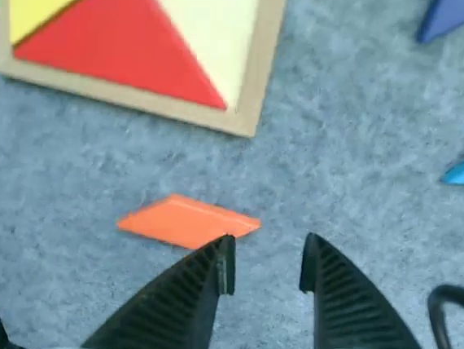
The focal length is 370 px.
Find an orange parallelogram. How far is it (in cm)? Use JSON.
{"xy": [181, 221], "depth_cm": 18.7}
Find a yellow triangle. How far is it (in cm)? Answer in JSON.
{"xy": [36, 1], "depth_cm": 15.1}
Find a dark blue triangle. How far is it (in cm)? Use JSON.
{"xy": [461, 2], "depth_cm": 14.9}
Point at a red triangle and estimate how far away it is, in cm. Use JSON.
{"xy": [114, 36], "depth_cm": 15.6}
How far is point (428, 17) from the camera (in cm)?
15.6
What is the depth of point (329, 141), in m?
0.18
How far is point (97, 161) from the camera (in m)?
0.19
